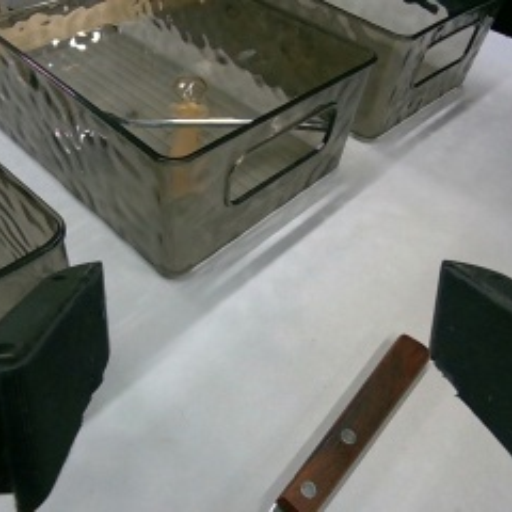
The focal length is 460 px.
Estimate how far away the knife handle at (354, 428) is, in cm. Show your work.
Real size ≈ 1.5 cm
Endpoints: (340, 418), (371, 441)
Size in pixels = √((371 - 340)² + (441 - 418)²) = 39 px
Depth = focal length × real size / size in pixels = 460 × 1.5 / 39 = 17.7 cm
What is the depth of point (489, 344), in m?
0.082
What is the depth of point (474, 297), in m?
0.085
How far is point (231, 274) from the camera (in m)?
0.242
